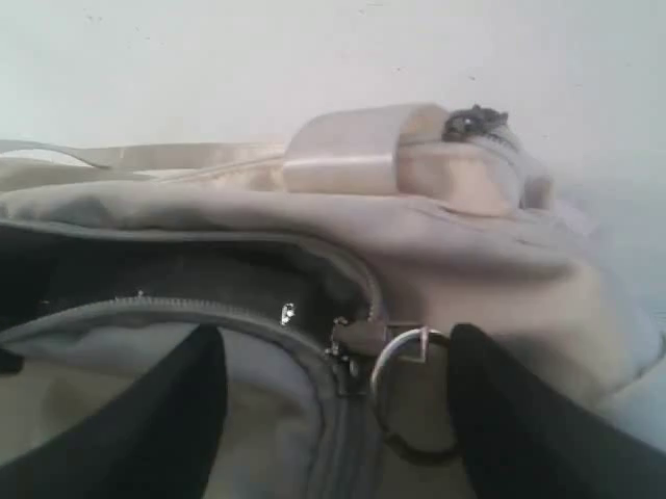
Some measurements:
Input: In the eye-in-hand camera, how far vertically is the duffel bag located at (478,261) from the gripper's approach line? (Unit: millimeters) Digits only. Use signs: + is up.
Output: 23
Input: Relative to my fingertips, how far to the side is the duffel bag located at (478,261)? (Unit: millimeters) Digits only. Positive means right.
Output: 34
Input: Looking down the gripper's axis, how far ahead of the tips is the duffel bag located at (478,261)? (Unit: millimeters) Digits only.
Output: 12
